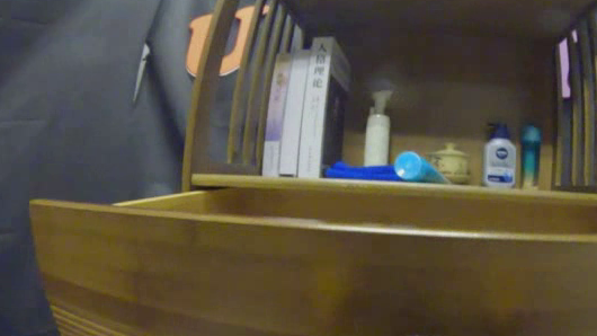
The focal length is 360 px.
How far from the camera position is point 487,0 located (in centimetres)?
50.9

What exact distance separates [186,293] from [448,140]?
2.017 feet

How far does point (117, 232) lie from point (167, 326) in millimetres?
58

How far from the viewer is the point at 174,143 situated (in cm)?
117.6

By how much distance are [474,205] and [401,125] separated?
0.382 m

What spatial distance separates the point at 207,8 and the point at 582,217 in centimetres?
133.4

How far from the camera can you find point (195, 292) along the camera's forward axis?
153 mm

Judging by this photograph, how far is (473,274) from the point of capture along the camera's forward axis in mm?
117

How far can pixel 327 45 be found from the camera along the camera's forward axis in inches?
22.67

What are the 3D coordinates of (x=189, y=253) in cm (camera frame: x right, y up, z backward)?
(-5.1, -4.0, -15.3)

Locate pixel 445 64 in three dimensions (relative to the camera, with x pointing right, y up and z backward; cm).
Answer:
(27.7, 24.7, -66.3)

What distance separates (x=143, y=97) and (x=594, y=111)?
128.6 centimetres

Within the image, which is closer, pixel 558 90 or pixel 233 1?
pixel 233 1

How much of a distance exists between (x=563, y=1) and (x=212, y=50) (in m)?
0.553

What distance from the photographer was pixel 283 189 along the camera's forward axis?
38.9cm

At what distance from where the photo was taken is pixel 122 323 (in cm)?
17.0

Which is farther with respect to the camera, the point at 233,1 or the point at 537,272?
the point at 233,1

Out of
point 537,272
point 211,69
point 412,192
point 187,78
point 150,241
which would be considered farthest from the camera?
point 187,78

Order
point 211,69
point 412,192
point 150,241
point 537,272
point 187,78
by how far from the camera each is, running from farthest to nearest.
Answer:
point 187,78 → point 211,69 → point 412,192 → point 150,241 → point 537,272

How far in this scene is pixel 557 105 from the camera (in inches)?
22.33

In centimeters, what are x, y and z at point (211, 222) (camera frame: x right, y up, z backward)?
(-3.8, -2.5, -15.0)

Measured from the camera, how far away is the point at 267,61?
59.4cm
